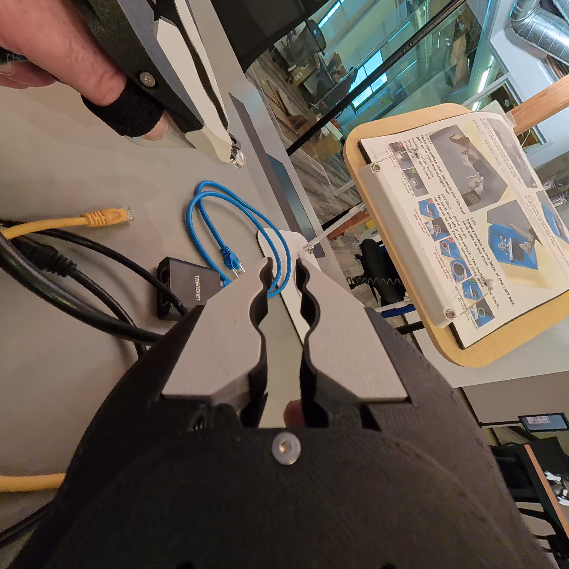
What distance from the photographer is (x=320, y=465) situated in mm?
47

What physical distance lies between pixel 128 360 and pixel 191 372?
5.06 inches

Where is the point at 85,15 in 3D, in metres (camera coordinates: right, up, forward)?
(-0.070, 0.094, 0.083)

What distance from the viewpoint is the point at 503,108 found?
342.1 cm

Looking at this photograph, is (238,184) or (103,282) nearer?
(103,282)

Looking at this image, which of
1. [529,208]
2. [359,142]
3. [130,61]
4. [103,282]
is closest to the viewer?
[130,61]

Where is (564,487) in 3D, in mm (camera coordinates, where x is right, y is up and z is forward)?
(1850, -1345, 1578)

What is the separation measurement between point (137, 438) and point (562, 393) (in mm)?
6457

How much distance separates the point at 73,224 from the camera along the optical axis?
0.527 feet

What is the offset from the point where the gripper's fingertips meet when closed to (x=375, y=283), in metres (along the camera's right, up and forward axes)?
(0.605, -0.010, 1.428)

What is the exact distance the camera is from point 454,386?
12.949 ft

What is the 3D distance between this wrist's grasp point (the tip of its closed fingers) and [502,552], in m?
0.13

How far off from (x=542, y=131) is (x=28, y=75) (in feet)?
14.33

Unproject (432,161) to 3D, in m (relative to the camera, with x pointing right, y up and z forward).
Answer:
(0.203, 0.168, 0.327)

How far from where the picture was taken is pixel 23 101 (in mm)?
180

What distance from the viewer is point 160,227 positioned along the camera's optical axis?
0.754 ft

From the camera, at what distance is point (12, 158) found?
160 mm

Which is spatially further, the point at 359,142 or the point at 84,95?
the point at 359,142

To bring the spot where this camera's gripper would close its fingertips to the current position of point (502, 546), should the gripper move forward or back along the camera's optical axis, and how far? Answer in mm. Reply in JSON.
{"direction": "back", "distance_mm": 114}

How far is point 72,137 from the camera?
19.9 centimetres

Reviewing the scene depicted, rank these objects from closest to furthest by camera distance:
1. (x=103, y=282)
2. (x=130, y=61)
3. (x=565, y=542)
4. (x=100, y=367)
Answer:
1. (x=130, y=61)
2. (x=100, y=367)
3. (x=103, y=282)
4. (x=565, y=542)

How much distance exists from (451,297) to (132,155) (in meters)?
0.38

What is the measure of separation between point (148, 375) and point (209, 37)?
30.54 inches

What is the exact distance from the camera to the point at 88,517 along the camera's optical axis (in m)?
0.04

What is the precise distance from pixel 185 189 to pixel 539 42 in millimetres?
4077

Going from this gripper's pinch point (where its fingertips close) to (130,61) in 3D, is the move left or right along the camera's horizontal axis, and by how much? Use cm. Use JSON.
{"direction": "left", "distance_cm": 6.1}

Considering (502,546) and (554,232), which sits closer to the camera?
(502,546)
